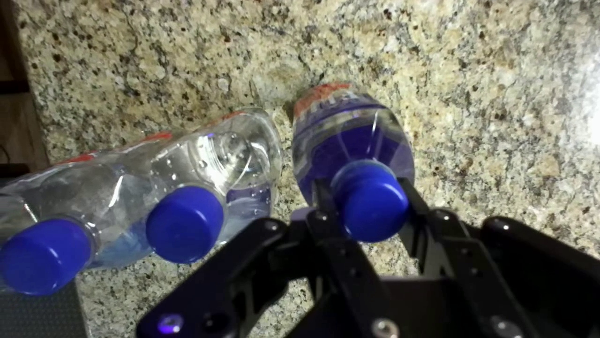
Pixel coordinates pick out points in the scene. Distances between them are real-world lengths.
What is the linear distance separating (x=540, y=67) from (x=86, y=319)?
1.673 ft

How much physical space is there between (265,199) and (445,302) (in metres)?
0.121

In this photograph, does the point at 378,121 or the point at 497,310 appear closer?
the point at 497,310

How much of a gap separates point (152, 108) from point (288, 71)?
0.413ft

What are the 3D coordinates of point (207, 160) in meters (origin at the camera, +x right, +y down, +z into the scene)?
(-0.048, -0.005, 0.175)

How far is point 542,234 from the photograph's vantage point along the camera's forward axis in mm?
115

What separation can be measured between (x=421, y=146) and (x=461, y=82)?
0.064 m

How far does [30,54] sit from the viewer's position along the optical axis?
0.972 ft

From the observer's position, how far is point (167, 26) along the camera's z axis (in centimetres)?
28.9

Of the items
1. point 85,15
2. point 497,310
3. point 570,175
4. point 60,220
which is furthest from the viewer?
point 570,175

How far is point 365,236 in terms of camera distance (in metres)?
0.146

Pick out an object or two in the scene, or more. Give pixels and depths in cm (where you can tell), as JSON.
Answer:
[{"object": "clear plastic water bottle", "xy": [354, 135]}, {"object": "speckled stone bench", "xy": [492, 93], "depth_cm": 30.2}]

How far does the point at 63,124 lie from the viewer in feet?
1.028

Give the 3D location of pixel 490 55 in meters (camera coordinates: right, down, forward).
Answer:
(0.160, -0.098, 0.293)

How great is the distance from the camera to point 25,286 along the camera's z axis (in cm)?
14.9

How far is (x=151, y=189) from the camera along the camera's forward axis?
200mm

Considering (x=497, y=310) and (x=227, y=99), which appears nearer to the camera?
(x=497, y=310)

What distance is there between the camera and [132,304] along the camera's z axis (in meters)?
0.367
